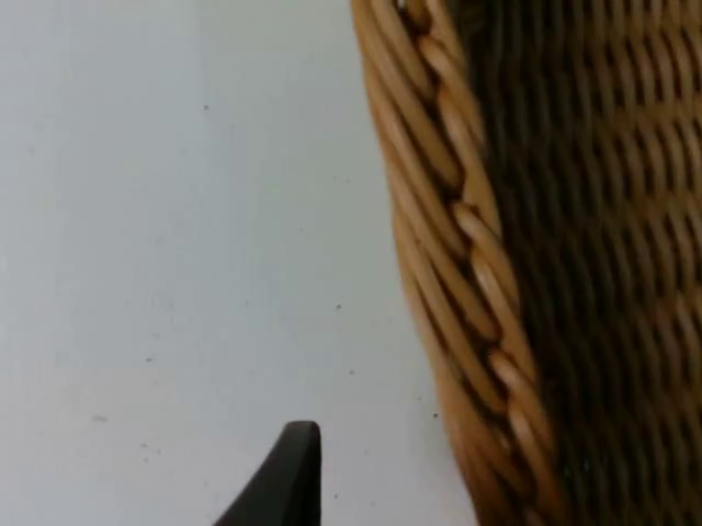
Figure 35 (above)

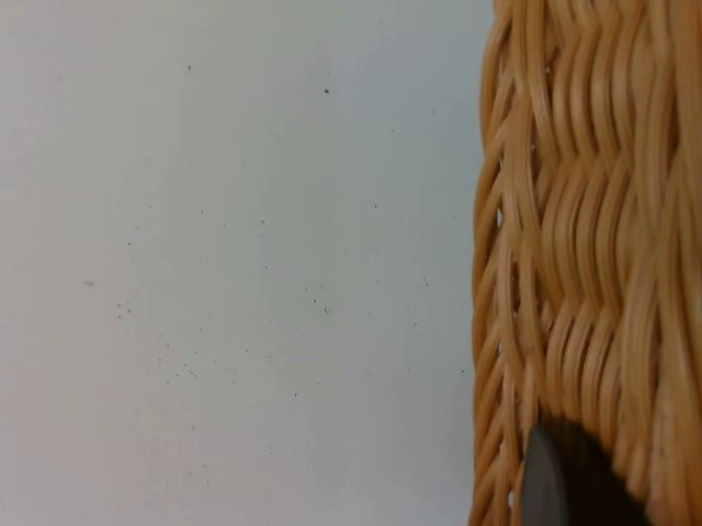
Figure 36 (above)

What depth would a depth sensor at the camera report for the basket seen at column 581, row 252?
10.5cm.
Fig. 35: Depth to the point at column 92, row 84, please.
15.4cm from the camera.
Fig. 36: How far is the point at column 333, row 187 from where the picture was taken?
That's 25.5cm.
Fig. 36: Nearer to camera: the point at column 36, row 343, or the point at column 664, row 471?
That would be the point at column 664, row 471.
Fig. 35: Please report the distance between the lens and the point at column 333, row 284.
Its depth is about 16.2cm.
